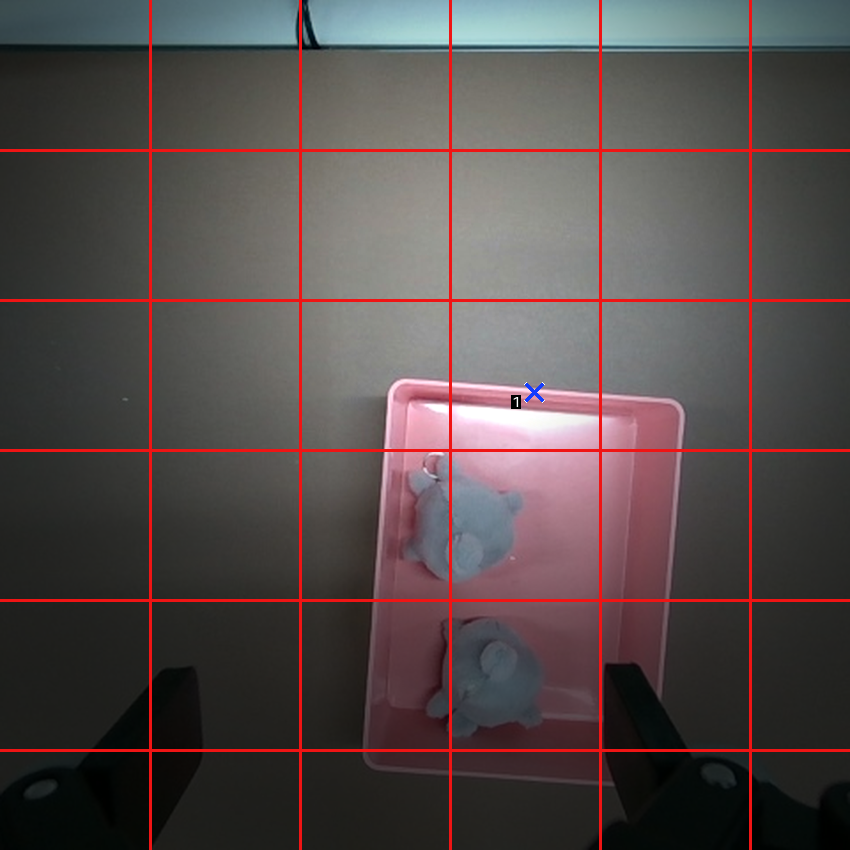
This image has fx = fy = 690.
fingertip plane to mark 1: 406mm
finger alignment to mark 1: 86mm to the right, 42mm up
